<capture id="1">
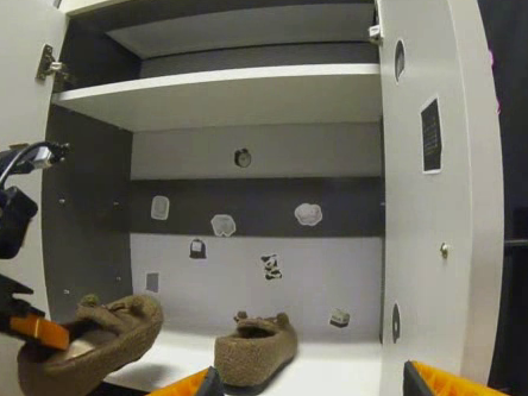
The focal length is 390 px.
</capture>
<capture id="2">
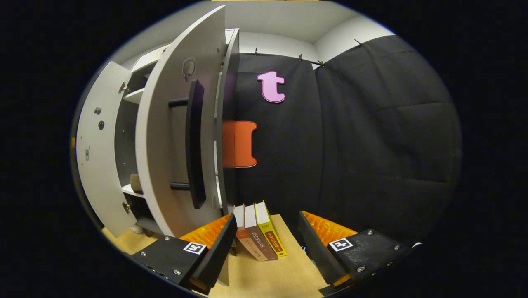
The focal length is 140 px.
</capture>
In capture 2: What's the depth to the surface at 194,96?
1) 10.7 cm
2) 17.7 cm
1
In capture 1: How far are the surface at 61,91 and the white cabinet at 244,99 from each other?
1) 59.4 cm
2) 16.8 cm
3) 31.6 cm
3
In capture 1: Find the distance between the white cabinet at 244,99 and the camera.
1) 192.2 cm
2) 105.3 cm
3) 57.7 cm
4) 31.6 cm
3
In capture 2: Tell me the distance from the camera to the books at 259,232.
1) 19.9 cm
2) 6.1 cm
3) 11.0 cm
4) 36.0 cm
4
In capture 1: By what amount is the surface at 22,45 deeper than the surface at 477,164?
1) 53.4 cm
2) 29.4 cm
2
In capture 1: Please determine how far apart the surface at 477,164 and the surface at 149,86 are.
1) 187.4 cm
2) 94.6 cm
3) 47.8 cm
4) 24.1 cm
3
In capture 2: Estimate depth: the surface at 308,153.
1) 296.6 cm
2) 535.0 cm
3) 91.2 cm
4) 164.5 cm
3
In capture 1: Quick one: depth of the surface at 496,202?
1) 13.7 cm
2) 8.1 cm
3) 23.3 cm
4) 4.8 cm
1
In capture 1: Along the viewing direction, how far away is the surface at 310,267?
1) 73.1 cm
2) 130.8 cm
1
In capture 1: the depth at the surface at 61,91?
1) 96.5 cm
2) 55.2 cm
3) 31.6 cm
2
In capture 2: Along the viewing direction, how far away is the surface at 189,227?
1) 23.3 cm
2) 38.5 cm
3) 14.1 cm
3
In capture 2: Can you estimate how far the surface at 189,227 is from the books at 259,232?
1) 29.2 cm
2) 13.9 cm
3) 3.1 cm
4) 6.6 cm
1
